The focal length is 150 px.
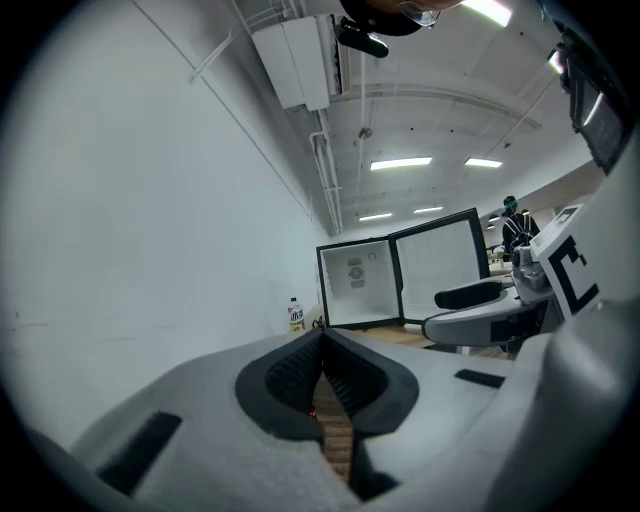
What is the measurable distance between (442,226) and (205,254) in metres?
0.971

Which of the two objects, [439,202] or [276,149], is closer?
[276,149]

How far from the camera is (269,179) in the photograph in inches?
48.24

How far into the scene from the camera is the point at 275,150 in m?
1.429

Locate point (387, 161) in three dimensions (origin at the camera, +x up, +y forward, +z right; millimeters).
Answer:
(1662, 2287, 1196)

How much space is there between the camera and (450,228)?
1.594 ft

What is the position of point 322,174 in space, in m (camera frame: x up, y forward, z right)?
(1.394, 2.415, 0.045)

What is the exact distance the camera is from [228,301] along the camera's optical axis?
0.608 m

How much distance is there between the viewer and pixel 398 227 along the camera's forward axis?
494.0 centimetres

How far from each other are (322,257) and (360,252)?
0.296 meters

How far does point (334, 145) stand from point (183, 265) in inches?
133.45

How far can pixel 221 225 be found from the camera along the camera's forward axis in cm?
63.6

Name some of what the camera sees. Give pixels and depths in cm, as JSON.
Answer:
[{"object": "bottle", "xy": [296, 316], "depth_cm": 73.8}]

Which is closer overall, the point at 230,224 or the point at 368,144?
the point at 230,224

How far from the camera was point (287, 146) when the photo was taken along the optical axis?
1.876m

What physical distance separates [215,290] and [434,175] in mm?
5704

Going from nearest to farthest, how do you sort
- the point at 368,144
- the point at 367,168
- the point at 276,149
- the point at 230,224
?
the point at 230,224, the point at 276,149, the point at 368,144, the point at 367,168

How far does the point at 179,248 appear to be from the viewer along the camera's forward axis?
1.344ft
